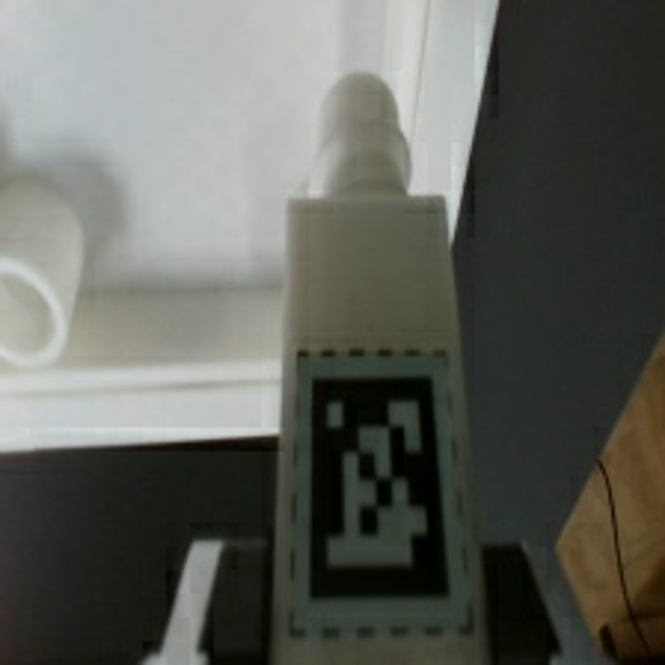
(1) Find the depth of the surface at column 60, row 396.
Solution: 0.20 meters.
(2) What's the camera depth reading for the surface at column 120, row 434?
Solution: 0.21 meters.
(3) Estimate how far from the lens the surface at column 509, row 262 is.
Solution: 0.23 meters.
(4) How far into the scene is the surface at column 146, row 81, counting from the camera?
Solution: 0.17 meters.
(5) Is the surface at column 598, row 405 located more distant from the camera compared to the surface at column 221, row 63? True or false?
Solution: True.
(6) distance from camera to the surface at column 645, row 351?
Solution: 0.27 meters.
